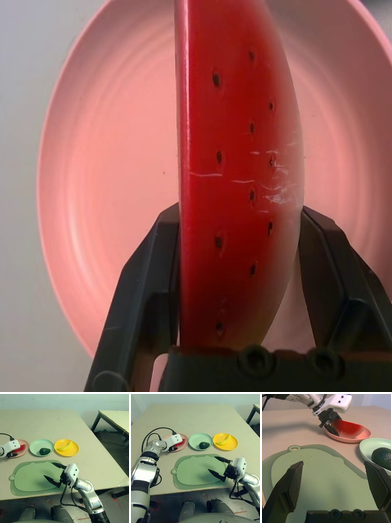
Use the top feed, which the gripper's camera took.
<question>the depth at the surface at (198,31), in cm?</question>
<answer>Around 7.6 cm.</answer>
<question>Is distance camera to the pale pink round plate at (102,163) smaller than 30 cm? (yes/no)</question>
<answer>yes</answer>
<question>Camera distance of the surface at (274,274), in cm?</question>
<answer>Roughly 9.6 cm from the viewpoint.</answer>
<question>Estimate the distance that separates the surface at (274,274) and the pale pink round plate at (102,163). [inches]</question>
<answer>Roughly 5.4 in in a straight line.</answer>
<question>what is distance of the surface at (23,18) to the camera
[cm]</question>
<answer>Estimated at 26.5 cm.</answer>
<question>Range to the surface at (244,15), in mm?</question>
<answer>Estimated at 81 mm.</answer>
